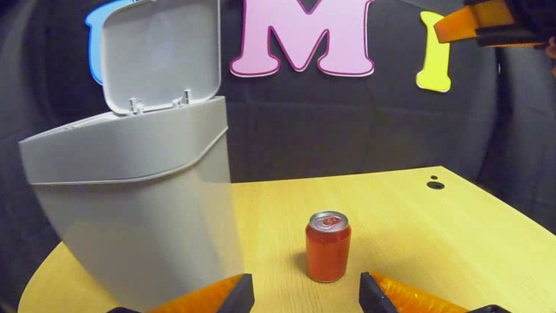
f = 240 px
Work out how far point (x=139, y=244) is from the camera's viewpoint. In mm, please. Leave out the unit.
160
Would you say point (x=454, y=293) lies more than 130 mm from where the camera is? Yes or no?
yes
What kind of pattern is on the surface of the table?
A light wood grain
What depth would a depth sensor at the camera report for point (x=421, y=45)? In mm, please. Leave out the unit.
513
In this picture, how far from the camera is the wooden bench seen at (x=468, y=243)? In mm, please. Leave out the unit.
330
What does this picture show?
A gripper with orange fingers faces a light wooden table holding a red can and a grey bin with its lid open, in front of a dark cloth hung with colorful letters.
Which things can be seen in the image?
A bin, a drink can, a table, large letters, a dark cloth backdrop and orange gripper fingers.
